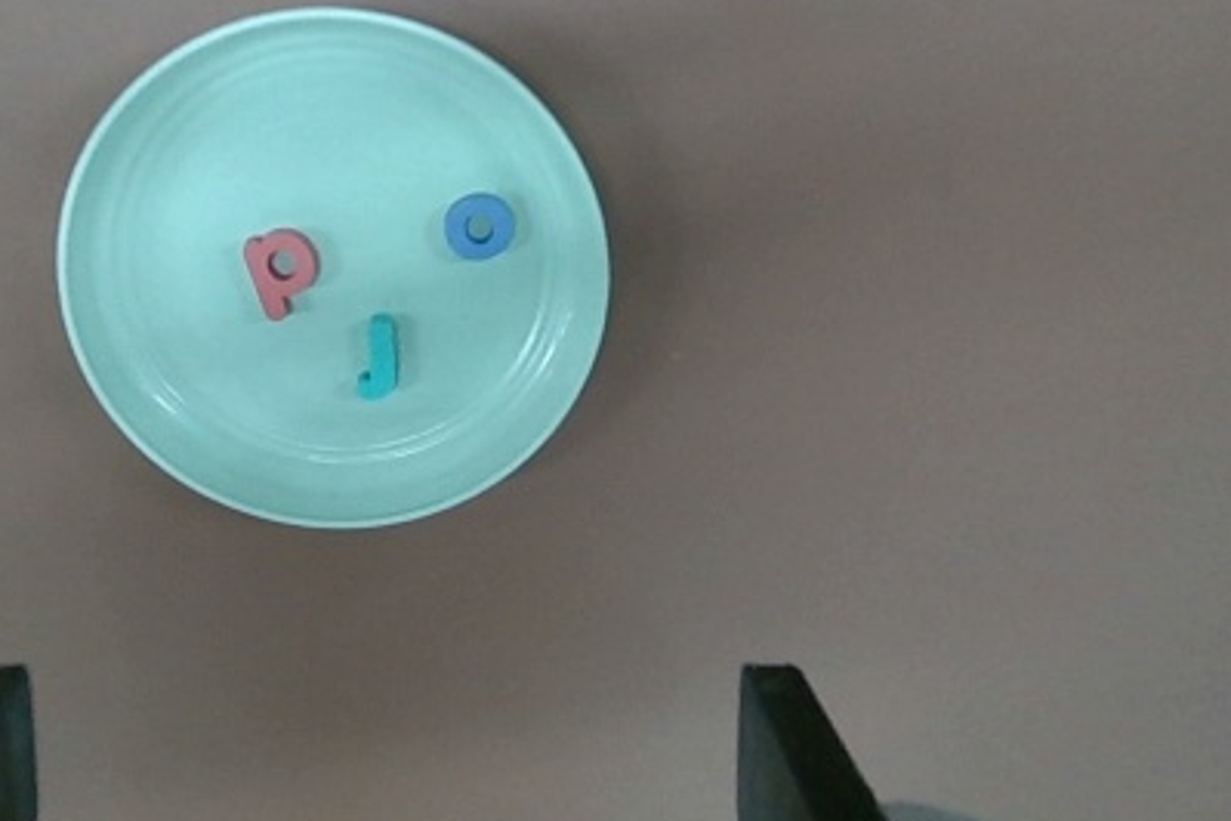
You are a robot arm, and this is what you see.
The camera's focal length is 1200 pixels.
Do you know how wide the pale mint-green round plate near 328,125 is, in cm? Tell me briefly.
The pale mint-green round plate near 328,125 has a width of 19.5 centimetres.
